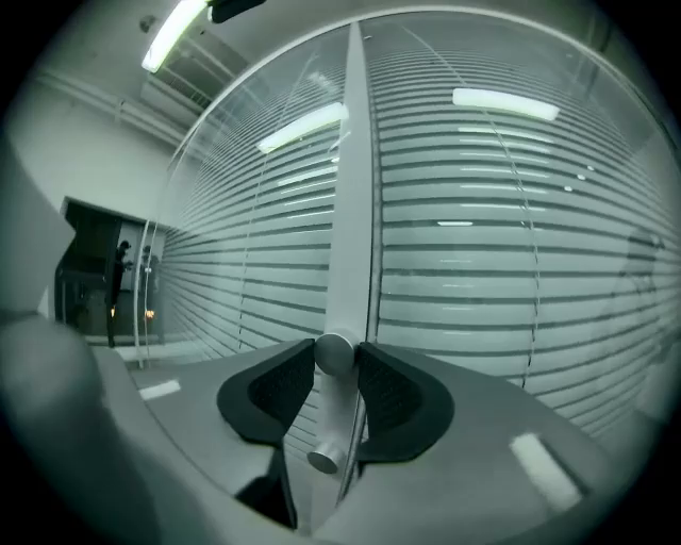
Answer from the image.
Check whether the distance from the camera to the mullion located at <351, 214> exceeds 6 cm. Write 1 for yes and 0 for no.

1

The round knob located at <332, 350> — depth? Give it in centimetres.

10.1 cm

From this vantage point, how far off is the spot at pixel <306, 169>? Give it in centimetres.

19.0 cm

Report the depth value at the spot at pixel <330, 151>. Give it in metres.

0.179 m

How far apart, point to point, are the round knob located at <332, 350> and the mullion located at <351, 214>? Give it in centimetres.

10.0 cm

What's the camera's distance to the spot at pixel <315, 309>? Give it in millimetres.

159 mm

